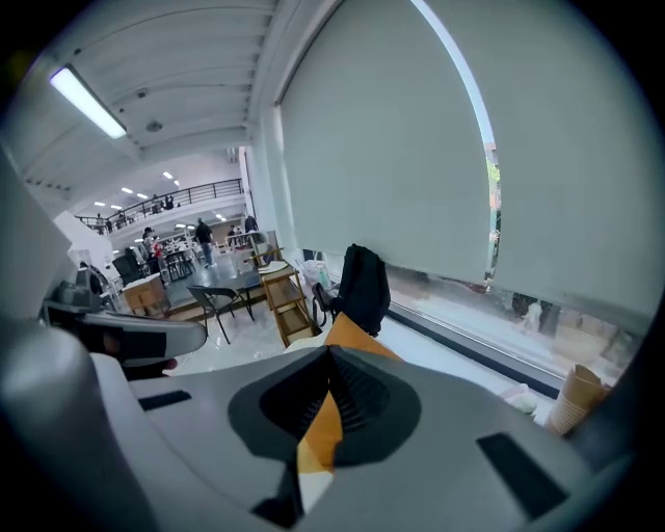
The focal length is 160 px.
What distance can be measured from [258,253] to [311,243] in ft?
5.260

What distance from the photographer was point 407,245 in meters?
0.659

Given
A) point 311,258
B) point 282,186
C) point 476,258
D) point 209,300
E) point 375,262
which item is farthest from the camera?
point 311,258

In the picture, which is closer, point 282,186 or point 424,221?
point 424,221

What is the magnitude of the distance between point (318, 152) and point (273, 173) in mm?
774

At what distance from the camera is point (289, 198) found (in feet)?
5.317

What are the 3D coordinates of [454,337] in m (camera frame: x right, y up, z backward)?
(0.575, -0.310, -0.599)

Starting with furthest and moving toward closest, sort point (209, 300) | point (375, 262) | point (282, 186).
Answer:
point (282, 186), point (209, 300), point (375, 262)

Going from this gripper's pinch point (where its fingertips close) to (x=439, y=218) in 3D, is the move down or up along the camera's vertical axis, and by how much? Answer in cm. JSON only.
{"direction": "up", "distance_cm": 25.0}

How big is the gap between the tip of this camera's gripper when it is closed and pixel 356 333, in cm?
49.6

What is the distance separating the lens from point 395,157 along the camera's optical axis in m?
0.557

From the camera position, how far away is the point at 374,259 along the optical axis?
74.3cm

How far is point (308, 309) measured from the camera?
1256 mm

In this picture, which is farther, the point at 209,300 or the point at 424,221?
the point at 209,300

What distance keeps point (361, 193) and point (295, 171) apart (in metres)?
0.916

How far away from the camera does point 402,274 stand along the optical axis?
123.7cm

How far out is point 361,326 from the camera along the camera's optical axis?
79.8cm

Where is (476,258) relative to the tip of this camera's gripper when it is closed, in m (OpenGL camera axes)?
(0.507, 0.099, -0.326)

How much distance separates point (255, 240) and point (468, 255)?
2957 mm

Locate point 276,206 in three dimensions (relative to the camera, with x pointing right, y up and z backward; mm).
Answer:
(-604, 709, -1587)

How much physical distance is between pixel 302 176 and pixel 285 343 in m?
1.426

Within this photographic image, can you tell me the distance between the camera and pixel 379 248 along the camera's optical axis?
2.622 feet

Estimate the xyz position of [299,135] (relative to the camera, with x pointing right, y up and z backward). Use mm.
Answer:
(-282, 1176, -1098)

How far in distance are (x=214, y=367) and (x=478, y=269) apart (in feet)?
6.089

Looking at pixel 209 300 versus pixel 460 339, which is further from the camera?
pixel 209 300

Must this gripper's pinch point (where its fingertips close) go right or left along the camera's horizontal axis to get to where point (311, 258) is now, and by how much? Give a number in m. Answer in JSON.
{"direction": "left", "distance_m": 0.249}

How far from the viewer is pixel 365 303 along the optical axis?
2.627 ft
